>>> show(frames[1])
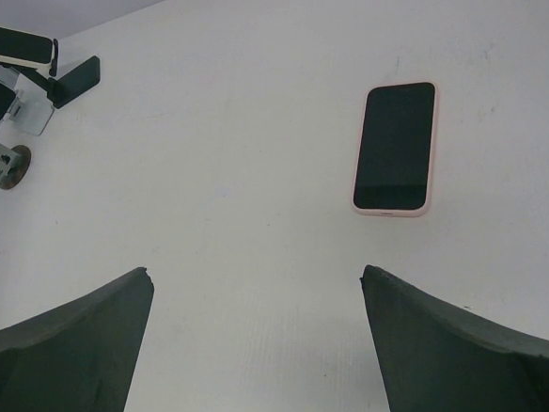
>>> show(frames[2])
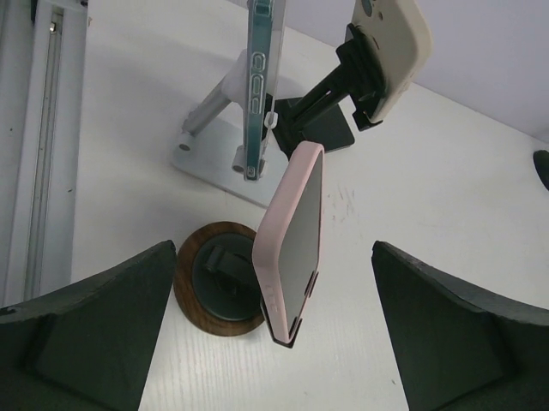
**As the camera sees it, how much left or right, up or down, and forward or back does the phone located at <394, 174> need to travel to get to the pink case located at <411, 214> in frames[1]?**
Right by 1.1 cm, down by 4.0 cm, back by 1.5 cm.

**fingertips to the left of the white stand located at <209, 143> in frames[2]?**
No.

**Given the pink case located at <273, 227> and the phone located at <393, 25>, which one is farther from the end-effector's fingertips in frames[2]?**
The phone.

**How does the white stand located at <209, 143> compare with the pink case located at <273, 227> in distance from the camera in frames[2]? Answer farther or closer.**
Farther.

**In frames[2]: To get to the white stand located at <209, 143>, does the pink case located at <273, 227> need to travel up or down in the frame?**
Up.

